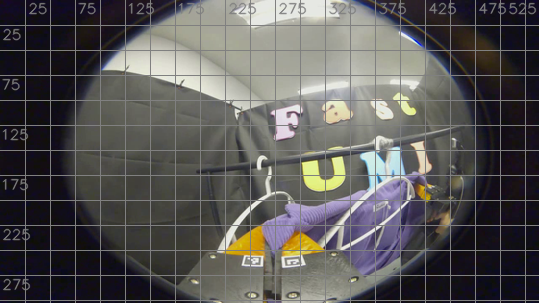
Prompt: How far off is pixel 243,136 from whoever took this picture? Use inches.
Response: 48.8in

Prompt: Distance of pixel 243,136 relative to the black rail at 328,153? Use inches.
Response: 41.9in

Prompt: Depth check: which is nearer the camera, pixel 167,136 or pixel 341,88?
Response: pixel 167,136

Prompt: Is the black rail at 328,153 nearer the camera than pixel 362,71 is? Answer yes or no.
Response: yes

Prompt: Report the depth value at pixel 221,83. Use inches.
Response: 66.5in

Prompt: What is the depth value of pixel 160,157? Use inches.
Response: 25.4in

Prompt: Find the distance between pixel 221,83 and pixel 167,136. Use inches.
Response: 57.3in

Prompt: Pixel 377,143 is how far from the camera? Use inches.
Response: 7.9in

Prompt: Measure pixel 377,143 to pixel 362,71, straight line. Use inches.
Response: 111.5in

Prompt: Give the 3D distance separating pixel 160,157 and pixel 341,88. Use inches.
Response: 63.2in

